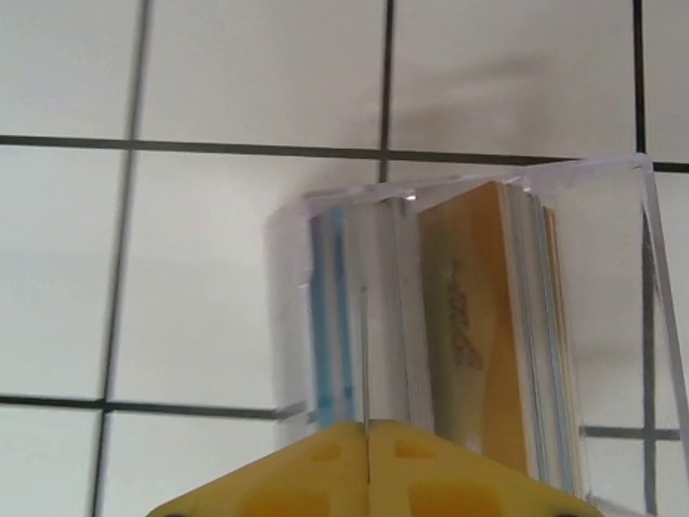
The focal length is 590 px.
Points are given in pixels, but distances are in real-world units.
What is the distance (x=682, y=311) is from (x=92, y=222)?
22.7cm

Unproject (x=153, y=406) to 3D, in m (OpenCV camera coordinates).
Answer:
(-0.071, 0.055, 0.220)

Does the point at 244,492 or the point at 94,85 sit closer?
the point at 244,492

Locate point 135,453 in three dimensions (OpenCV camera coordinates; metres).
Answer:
(-0.077, 0.072, 0.219)

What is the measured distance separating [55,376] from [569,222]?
0.203 meters

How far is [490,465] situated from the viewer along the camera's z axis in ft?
0.244

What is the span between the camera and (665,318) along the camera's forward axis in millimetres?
217

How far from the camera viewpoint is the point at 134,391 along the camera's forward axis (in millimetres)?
221

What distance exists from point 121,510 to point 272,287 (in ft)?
0.319

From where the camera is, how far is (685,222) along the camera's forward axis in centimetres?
22.0

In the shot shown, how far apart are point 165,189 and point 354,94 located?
83 mm

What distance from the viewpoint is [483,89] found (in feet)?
0.748

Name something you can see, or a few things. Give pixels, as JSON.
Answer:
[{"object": "credit cards", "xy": [475, 320]}, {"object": "clear box", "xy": [624, 320]}]

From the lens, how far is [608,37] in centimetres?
22.8

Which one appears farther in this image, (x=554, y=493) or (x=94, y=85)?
(x=94, y=85)

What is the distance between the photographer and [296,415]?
218mm

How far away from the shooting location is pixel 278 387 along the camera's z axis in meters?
0.219

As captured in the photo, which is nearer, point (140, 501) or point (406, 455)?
point (406, 455)
